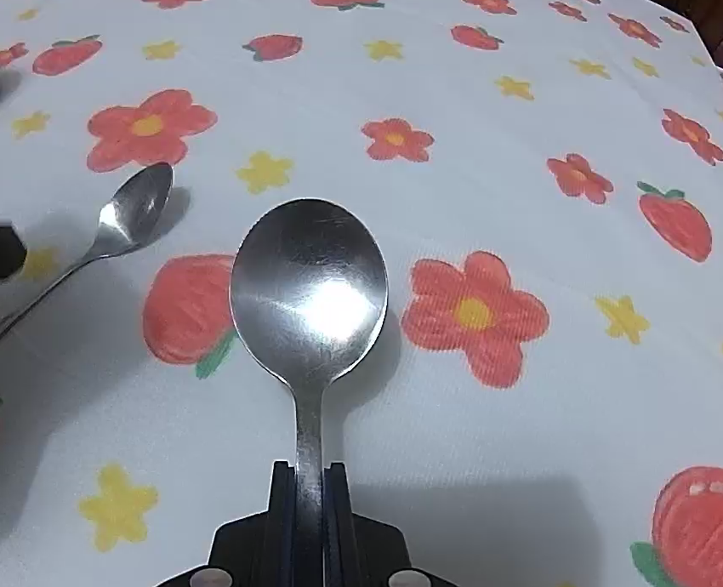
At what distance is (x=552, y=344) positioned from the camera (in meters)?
0.191

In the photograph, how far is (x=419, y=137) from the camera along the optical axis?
0.827 ft

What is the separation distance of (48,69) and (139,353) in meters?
0.239

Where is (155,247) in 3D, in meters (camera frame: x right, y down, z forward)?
(-0.082, -0.020, 0.198)

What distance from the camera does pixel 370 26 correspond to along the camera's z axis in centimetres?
32.0

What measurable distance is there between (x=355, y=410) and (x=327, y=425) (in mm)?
11

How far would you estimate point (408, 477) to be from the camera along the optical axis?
0.515 ft

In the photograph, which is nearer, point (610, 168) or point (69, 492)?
point (69, 492)

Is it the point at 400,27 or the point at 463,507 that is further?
the point at 400,27

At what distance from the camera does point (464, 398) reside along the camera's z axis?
6.88 inches

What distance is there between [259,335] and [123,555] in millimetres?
80

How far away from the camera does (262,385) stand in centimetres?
17.0

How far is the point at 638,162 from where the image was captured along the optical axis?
269mm

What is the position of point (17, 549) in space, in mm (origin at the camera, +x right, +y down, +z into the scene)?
(-109, 80, 126)

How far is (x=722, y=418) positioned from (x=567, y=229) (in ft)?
0.361

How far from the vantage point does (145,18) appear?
12.54 inches

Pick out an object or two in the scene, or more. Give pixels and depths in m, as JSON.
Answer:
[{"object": "large steel spoon", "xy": [308, 287], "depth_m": 0.143}]
